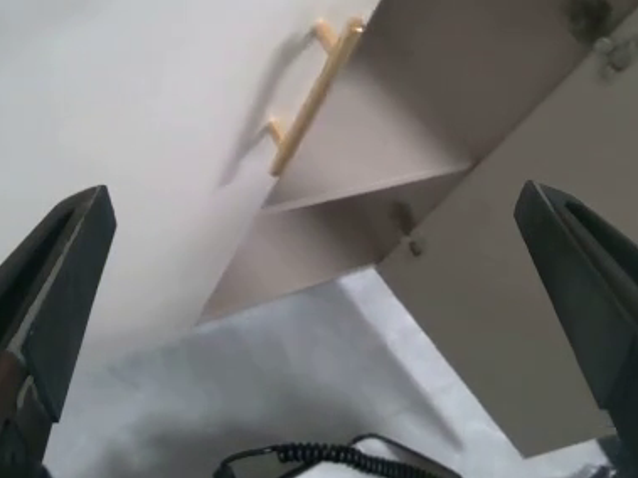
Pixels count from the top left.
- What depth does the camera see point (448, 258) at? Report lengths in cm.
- Point (448, 258) sits about 85.7 centimetres away.
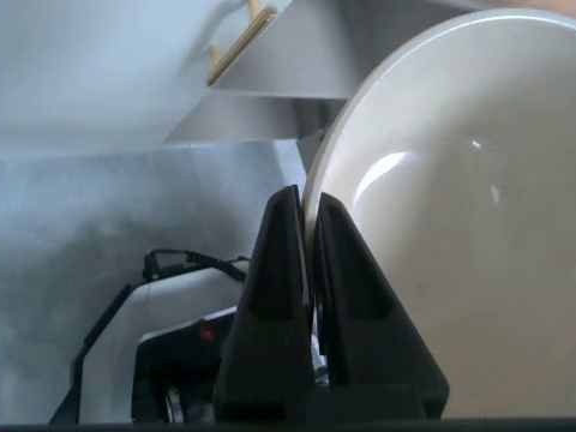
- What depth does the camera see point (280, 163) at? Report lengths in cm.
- Point (280, 163) sits about 109.0 centimetres away.
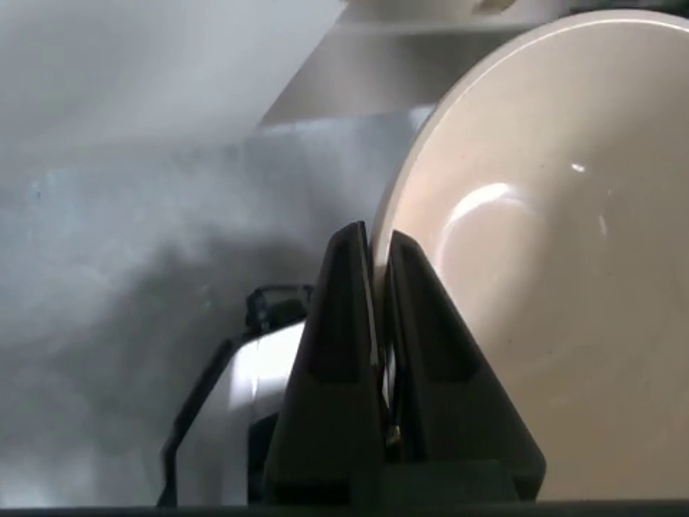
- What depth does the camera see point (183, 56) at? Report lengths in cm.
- Point (183, 56) sits about 33.6 centimetres away.
